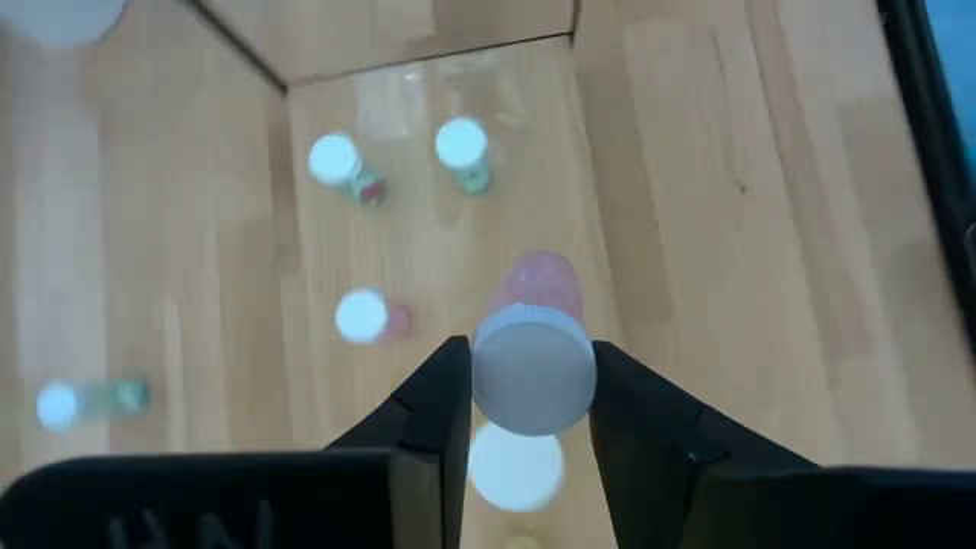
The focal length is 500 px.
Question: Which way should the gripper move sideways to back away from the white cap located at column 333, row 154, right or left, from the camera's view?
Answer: Right.

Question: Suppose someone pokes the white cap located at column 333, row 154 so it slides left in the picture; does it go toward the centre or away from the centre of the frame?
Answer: Away from the centre.

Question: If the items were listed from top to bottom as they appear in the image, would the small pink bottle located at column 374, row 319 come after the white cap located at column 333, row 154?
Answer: Yes.

